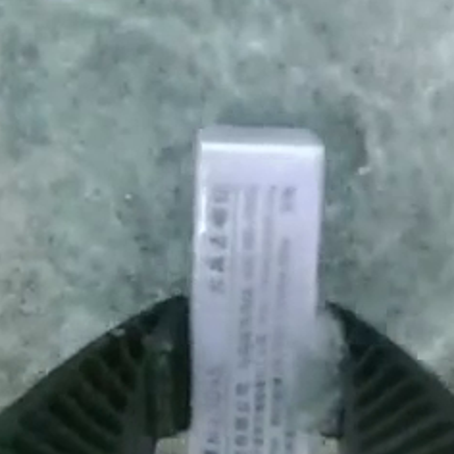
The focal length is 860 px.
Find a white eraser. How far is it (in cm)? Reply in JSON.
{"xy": [260, 191], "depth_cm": 10.7}
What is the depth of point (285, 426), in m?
0.12
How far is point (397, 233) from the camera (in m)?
0.12
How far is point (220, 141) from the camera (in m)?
0.11
